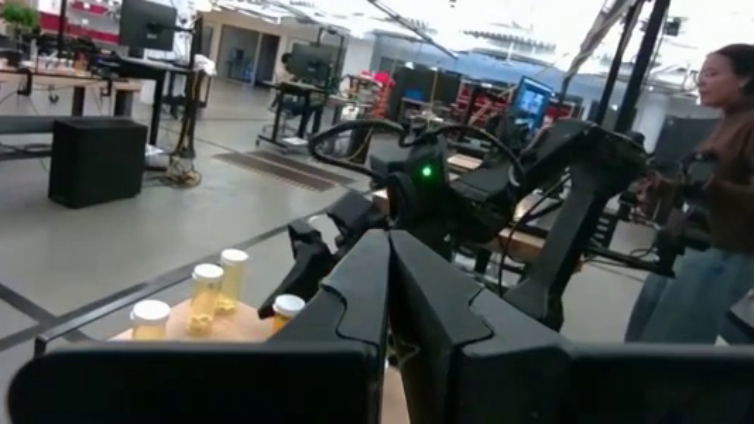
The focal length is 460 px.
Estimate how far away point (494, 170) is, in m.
0.457
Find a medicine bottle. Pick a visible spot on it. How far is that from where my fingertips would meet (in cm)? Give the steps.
Where the fingertips would meet: at (395, 253), depth ≈ 11.0 cm
Medicine bottle: at (232, 260), depth ≈ 45.8 cm
Ahead = object depth - fingertip depth = 45.8 - 11.0 = 34.8 cm
Right of the fingertips ≈ -13.1 cm
Down from the fingertips ≈ 6.8 cm
Distance = √(ahead² + right² + down²) = √(34.8² + (-13.1)² + 6.8²) = 37.8 cm
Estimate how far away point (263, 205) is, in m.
3.805
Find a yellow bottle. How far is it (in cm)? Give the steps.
Location: (150, 313)
Opposite edges: (132, 320), (167, 320)
Apparent span = 167 - 132 = 35 px
Actual span ≈ 2.4 cm
Depth = focal length · actual span / apparent span = 460 · 2.4 / 35 = 31.5 cm
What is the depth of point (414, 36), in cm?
526.2
